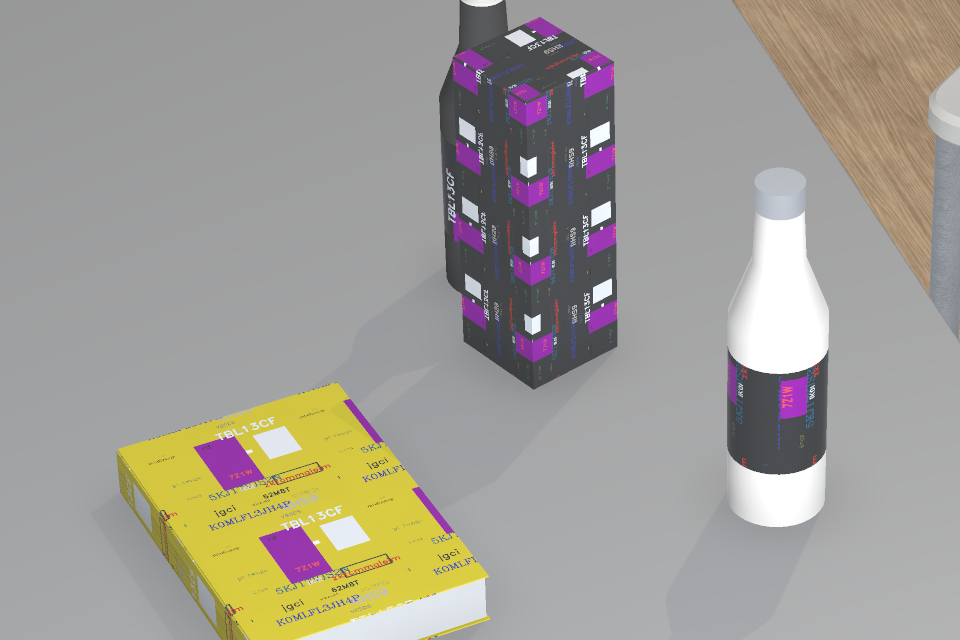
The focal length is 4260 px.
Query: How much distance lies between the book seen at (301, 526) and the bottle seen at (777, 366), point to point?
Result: about 30 centimeters
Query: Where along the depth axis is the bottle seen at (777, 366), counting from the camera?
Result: about 251 centimeters
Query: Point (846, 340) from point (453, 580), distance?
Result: about 37 centimeters
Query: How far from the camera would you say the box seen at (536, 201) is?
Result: about 262 centimeters
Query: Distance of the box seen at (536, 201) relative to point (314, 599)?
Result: about 30 centimeters
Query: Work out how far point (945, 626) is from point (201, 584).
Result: about 44 centimeters
